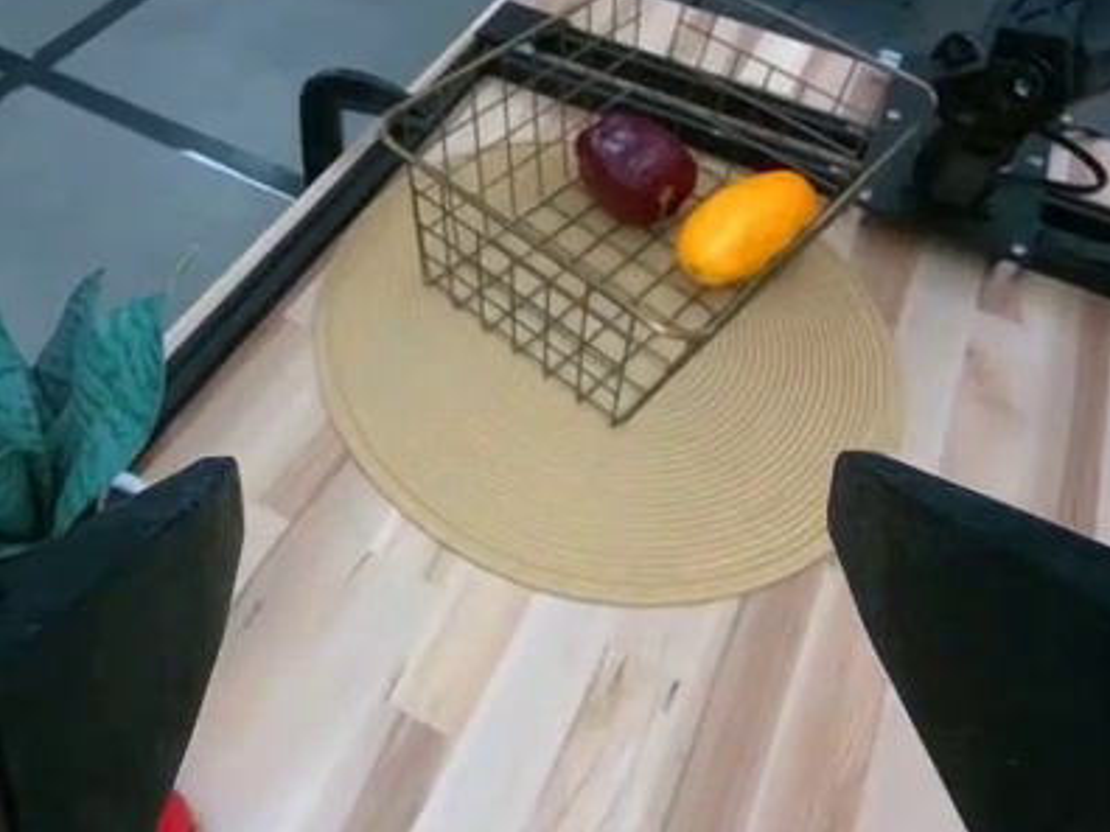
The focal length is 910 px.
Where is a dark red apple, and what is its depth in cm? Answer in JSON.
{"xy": [634, 163], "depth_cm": 60.3}
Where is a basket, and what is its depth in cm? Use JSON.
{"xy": [772, 96], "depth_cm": 72.7}
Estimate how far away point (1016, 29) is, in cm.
54.2
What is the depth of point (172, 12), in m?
2.400
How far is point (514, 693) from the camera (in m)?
0.438
